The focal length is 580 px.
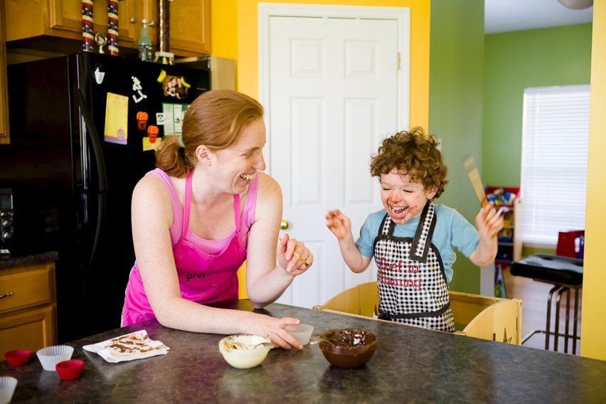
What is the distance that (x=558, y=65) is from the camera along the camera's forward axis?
7.54m

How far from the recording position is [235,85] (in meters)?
3.60

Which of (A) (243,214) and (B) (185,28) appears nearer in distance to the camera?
(A) (243,214)

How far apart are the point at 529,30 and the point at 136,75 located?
6310mm

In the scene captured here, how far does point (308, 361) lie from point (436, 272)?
921mm

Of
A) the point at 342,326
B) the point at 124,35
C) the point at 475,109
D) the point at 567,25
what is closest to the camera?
the point at 342,326

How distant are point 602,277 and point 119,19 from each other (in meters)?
2.82

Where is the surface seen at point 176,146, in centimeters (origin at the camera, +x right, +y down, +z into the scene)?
(-36, -16, 169)

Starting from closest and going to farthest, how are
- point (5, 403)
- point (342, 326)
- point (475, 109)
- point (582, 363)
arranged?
point (5, 403)
point (582, 363)
point (342, 326)
point (475, 109)

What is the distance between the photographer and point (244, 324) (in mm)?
1432

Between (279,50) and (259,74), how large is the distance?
18cm

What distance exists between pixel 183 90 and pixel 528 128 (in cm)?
586

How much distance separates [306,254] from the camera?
5.19 ft

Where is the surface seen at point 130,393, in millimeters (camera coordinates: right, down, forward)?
(-332, 369, 1123)

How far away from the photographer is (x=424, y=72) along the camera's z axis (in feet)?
12.0

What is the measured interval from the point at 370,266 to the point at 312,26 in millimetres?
1530

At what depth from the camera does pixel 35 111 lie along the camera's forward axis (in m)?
3.04

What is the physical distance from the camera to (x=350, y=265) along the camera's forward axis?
2225 mm

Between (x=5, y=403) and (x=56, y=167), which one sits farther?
(x=56, y=167)

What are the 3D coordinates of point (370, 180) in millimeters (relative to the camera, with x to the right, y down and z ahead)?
(422, -136, 3666)

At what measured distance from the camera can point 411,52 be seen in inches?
143

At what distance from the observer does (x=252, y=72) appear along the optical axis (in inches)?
142

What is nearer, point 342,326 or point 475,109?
point 342,326
